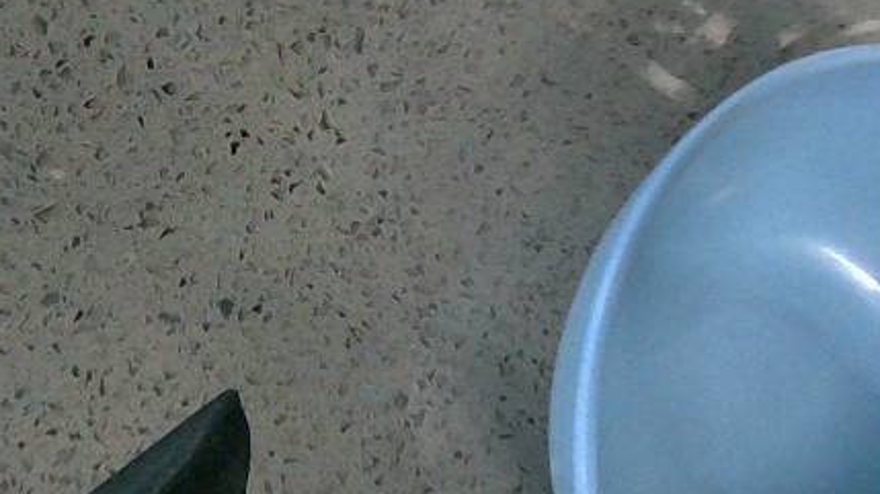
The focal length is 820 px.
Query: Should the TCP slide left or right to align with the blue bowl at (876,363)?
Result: Right.
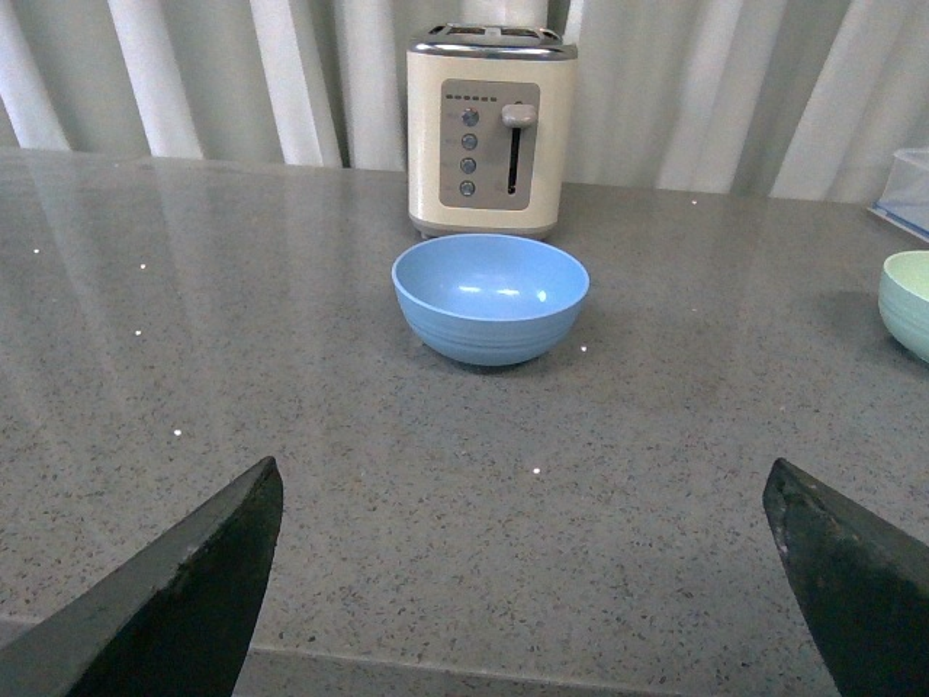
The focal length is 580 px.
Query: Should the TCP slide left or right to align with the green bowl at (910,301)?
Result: Right.
